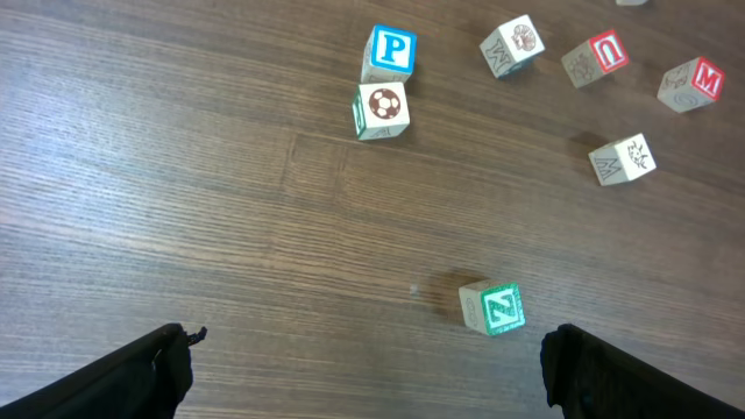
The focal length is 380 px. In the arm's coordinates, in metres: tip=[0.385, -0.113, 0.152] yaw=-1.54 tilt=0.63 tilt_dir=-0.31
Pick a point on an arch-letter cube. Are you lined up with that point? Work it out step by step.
Arch-letter cube: pixel (513, 44)
Where the gripper would land, going straight down: (313, 291)
Gap right in the picture ~ 0.140 m
Gap up in the picture ~ 0.181 m
Picture right, in the arm's axes = (cos(yaw), sin(yaw)) = (cos(-1.54), sin(-1.54)) = (0.031, -1.000)
Picture up, in the arm's axes = (-sin(yaw), cos(yaw)) = (1.000, 0.031)
Move = gap right * picture right + gap up * picture up = 0.140 * (0.031, -1.000) + 0.181 * (1.000, 0.031) = (0.185, -0.134) m
New position = tip + move = (0.385, -0.113) + (0.185, -0.134) = (0.570, -0.247) m
Distance to move = sqrt(0.185**2 + (-0.134)**2) = 0.228 m
Lined up (within 0.02 m)? 0.228 >= 0.02, so no
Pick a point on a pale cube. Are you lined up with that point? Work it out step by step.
Pale cube: pixel (622, 161)
Where the gripper would land, going straight down: (313, 291)
Gap right in the picture ~ 0.232 m
Gap up in the picture ~ 0.099 m
Picture right, in the arm's axes = (cos(yaw), sin(yaw)) = (cos(-1.54), sin(-1.54)) = (0.031, -1.000)
Picture up, in the arm's axes = (-sin(yaw), cos(yaw)) = (1.000, 0.031)
Move = gap right * picture right + gap up * picture up = 0.232 * (0.031, -1.000) + 0.099 * (1.000, 0.031) = (0.106, -0.229) m
New position = tip + move = (0.385, -0.113) + (0.106, -0.229) = (0.491, -0.342) m
Distance to move = sqrt(0.106**2 + (-0.229)**2) = 0.252 m
Lined up (within 0.02 m)? 0.252 >= 0.02, so no
